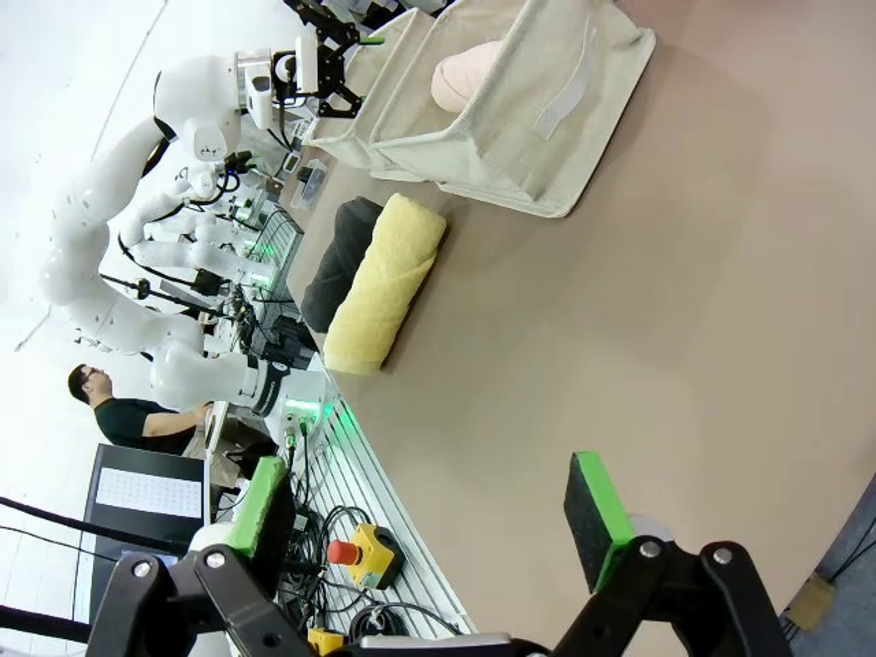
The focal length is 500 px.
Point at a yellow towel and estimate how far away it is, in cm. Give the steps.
Pixel: (400, 256)
Edges: (346, 371), (421, 206)
Span in pixels = sqrt((421 - 346)**2 + (371 - 206)**2) = 181 px
True span ~ 21.1 cm
Distance = focal length * true span / span in pixels = 500 * 21.1 / 181 = 58.3 cm
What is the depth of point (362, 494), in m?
0.860
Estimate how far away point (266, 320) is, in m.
2.119
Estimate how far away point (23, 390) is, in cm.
307.4
